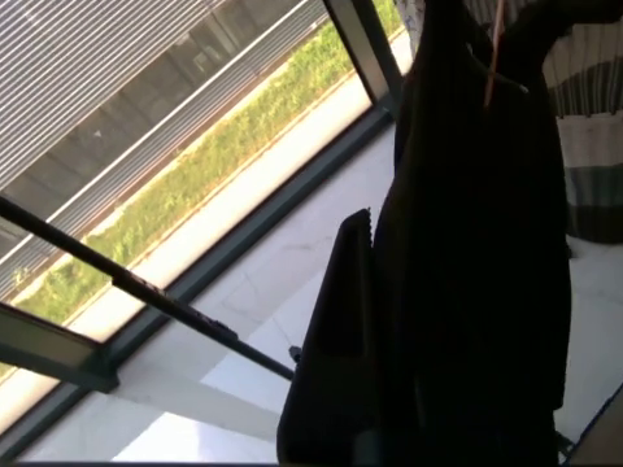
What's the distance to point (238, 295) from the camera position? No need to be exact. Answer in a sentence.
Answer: The camera sees point (238, 295) at a depth of 127 centimeters.
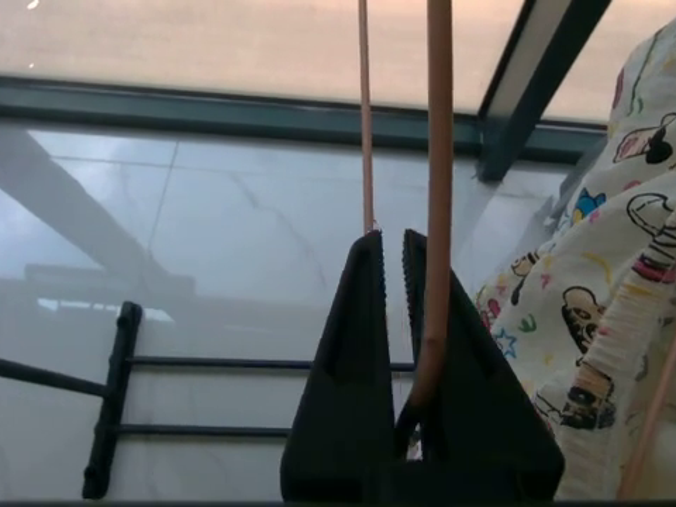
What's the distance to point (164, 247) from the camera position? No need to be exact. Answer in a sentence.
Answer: The camera sees point (164, 247) at a depth of 96 centimeters.
